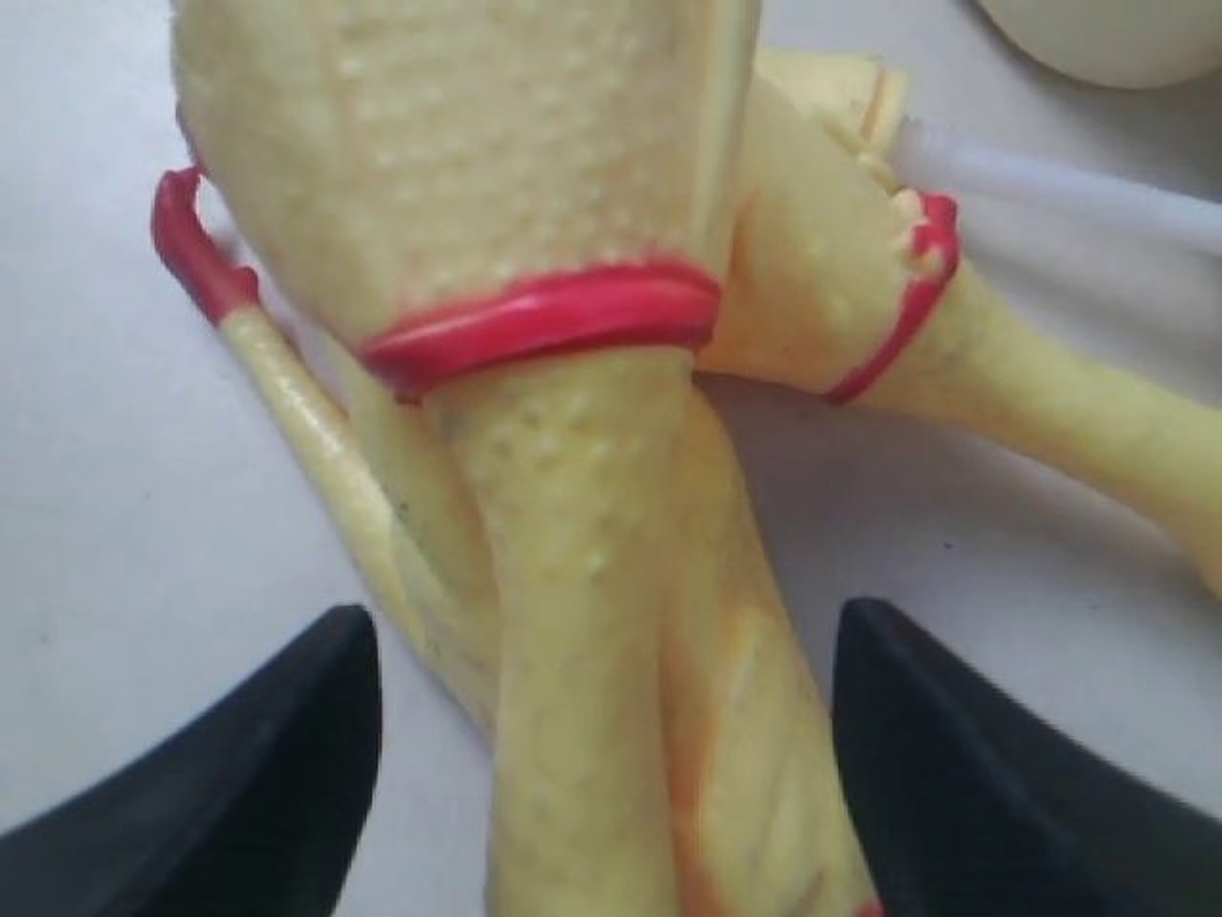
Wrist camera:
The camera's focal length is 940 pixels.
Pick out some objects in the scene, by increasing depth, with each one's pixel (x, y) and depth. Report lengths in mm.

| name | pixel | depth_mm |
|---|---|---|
| yellow rubber chicken | [518, 234] | 115 |
| white plastic stick | [927, 155] | 244 |
| white round object | [1133, 44] | 261 |

